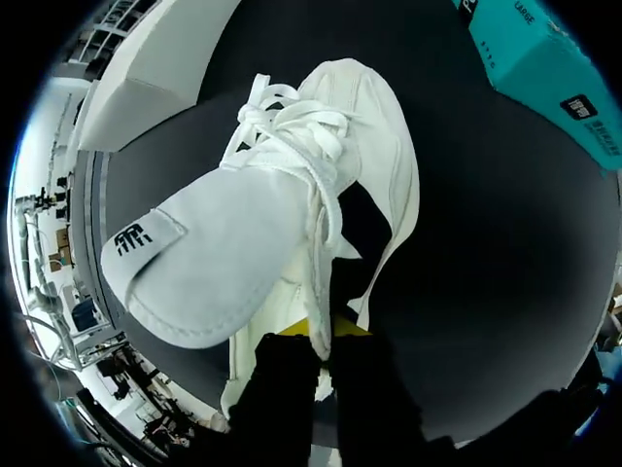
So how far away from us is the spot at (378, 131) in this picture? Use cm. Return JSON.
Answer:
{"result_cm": 14.5}
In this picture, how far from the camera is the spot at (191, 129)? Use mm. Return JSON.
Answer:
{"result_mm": 221}
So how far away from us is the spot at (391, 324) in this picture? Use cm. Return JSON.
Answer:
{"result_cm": 20.5}
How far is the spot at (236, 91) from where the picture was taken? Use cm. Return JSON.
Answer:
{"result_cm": 19.8}
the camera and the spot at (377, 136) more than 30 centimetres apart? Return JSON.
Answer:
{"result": false}
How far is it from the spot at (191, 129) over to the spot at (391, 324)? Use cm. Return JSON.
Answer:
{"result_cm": 37.2}
